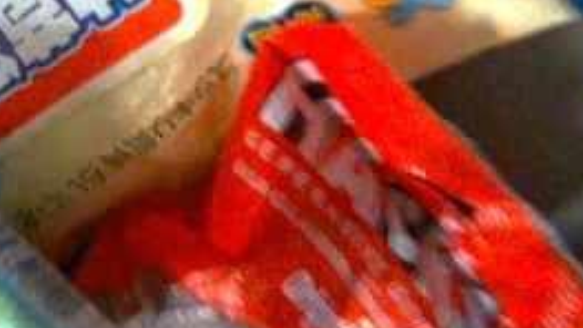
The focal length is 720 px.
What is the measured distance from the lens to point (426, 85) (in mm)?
184

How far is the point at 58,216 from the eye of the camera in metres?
0.157

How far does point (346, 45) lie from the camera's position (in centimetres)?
14.4

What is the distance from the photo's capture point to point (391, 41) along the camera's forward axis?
149 mm

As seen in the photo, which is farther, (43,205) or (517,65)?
(517,65)

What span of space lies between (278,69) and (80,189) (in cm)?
5.1

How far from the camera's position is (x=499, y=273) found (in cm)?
16.8

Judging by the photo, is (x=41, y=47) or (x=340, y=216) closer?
(x=41, y=47)

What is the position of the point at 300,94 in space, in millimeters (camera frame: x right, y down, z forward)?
(1, -14, 148)

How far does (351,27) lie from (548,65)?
64mm

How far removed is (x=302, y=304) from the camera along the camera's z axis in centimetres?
15.9

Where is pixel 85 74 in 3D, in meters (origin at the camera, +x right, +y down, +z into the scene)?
(-0.040, -0.018, 0.137)

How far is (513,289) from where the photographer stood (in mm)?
172

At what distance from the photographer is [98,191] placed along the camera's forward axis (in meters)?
0.156

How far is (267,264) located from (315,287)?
1.2 cm

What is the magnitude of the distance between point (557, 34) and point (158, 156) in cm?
9.9

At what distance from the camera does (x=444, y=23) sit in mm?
149

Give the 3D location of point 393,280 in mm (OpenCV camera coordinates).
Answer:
(22, 25, 162)

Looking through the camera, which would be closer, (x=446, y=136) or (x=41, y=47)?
(x=41, y=47)

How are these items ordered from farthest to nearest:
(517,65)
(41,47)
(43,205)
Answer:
1. (517,65)
2. (43,205)
3. (41,47)

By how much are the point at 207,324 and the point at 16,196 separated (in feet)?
0.165

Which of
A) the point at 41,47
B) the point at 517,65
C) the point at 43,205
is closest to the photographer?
the point at 41,47
